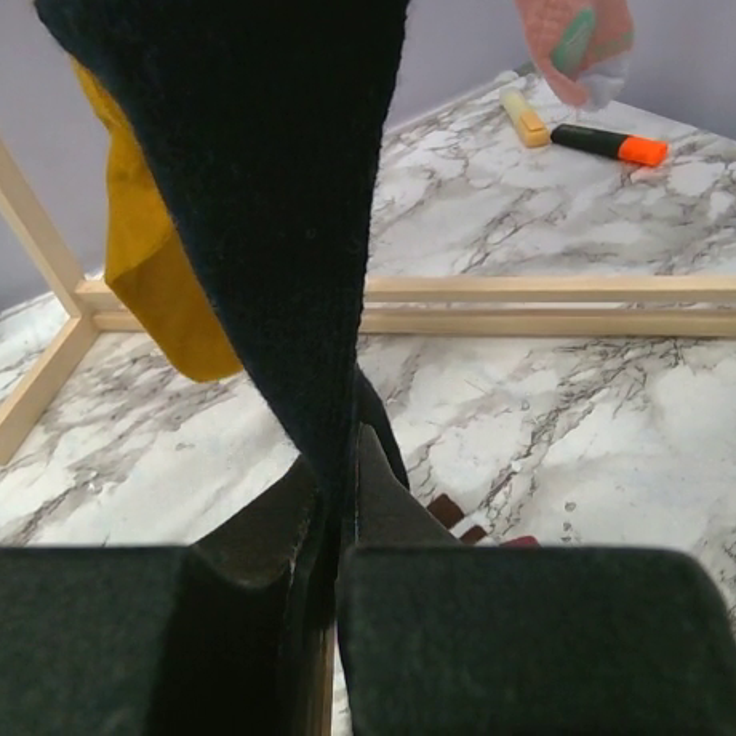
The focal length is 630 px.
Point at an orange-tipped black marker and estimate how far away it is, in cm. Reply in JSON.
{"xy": [624, 148], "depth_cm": 54.7}
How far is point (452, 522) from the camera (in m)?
0.325
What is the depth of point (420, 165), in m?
0.611
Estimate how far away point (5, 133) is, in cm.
48.8
